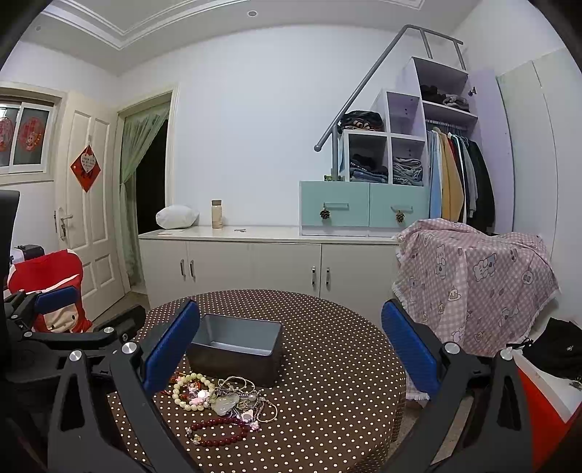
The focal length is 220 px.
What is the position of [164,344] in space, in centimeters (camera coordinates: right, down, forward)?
(-4.9, 4.2, 7.1)

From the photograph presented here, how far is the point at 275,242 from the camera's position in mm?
1132

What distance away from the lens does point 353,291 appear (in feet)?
3.693

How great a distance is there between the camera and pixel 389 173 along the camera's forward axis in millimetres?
1115

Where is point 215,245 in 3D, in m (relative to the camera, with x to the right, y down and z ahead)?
(-0.402, 0.044, 1.171)

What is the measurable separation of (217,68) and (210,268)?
163.0 centimetres

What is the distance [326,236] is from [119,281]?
2169mm

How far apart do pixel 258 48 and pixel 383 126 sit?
1.260 m

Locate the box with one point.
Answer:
(236, 346)

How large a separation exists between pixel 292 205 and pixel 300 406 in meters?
1.393

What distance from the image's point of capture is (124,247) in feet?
6.557

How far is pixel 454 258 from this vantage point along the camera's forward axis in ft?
2.137

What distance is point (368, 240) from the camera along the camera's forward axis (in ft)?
3.548

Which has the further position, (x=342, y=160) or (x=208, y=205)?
(x=208, y=205)

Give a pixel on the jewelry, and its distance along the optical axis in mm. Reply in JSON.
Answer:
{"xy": [222, 404], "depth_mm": 230}

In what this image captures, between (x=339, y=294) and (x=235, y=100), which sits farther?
(x=235, y=100)

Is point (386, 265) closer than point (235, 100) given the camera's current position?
Yes

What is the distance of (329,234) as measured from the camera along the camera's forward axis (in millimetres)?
1194

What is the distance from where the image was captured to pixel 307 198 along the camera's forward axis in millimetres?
1169
